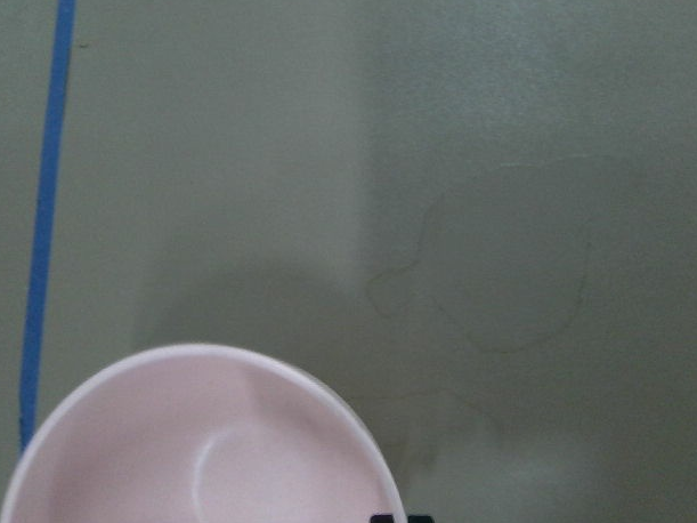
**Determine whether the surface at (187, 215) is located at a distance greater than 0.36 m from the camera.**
No

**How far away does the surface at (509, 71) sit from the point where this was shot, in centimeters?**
20.7 cm

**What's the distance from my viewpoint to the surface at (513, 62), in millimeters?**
207 mm

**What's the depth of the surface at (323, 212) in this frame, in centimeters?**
22.2 cm

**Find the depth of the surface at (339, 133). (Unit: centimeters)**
22.2 cm

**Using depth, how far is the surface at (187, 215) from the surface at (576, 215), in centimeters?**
16.3 cm

